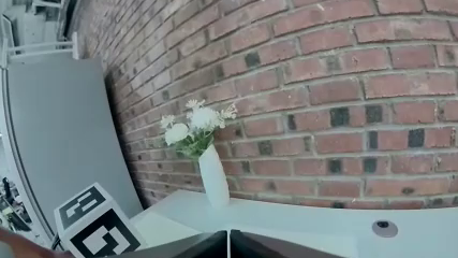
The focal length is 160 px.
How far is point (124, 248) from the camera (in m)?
0.127
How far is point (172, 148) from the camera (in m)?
0.645
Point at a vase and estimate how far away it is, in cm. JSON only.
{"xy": [213, 177], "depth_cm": 46.6}
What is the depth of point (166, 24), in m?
0.466
